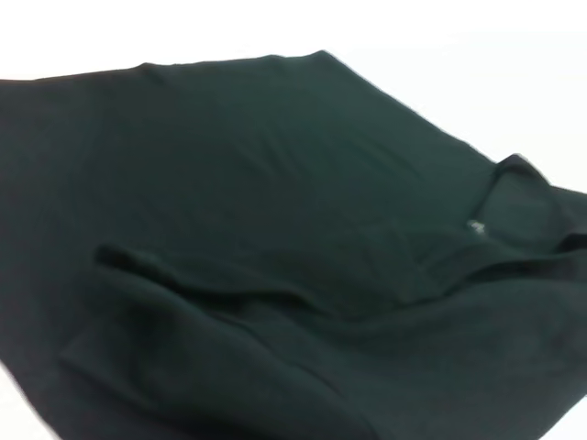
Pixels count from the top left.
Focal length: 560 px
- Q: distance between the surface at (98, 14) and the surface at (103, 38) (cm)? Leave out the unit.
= 5.5
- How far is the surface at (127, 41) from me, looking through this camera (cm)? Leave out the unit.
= 53.8
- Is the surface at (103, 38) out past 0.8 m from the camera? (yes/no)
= No
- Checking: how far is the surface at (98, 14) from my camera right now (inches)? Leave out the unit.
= 22.4
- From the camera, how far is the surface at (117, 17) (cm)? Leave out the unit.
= 57.5
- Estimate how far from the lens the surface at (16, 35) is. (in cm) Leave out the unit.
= 48.2
